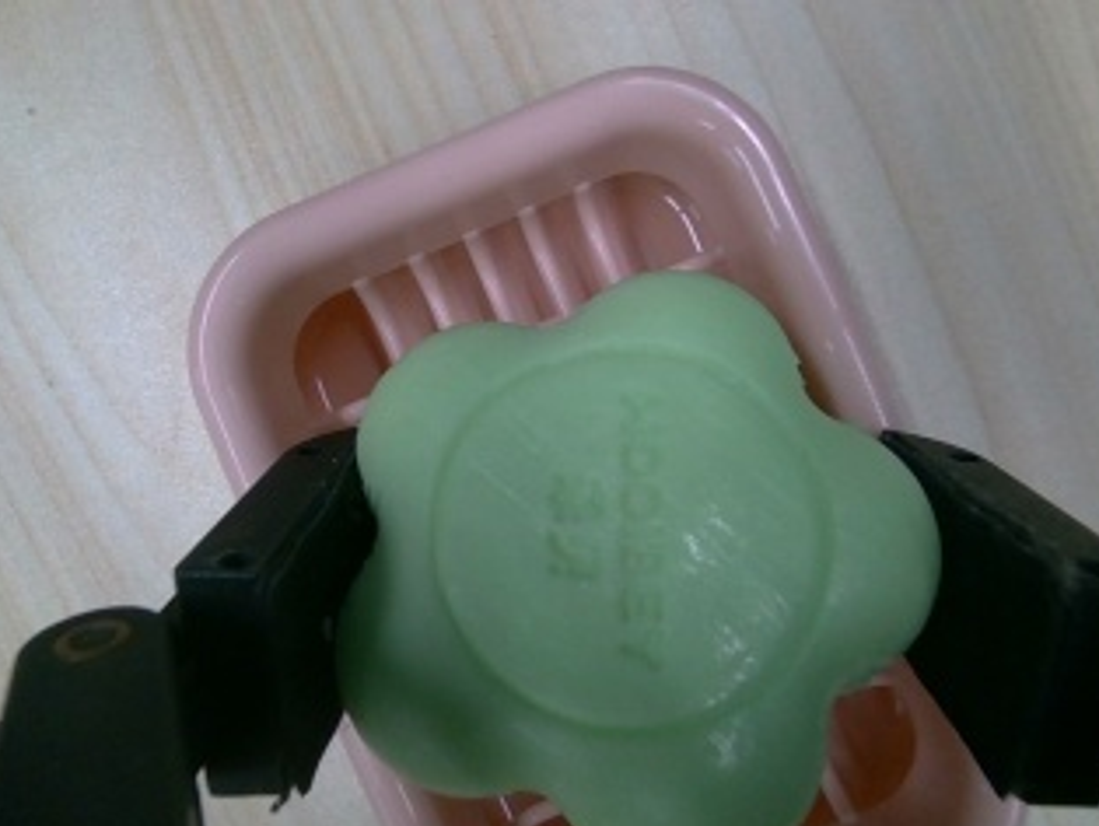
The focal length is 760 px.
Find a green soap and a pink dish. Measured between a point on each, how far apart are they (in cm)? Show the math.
Green soap: pixel (649, 568), depth: about 6.8 cm
Pink dish: pixel (624, 183), depth: about 11.0 cm
Gap across the image: about 4.8 cm
Depth gap = 11.0 - 6.8 = 4.2 cm
Total distance = sqrt(gap across the image^2 + depth gap^2) = sqrt(4.8^2 + 4.2^2) = 6.4 cm
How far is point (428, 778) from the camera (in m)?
0.074
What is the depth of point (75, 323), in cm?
13.3
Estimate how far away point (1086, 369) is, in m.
0.131
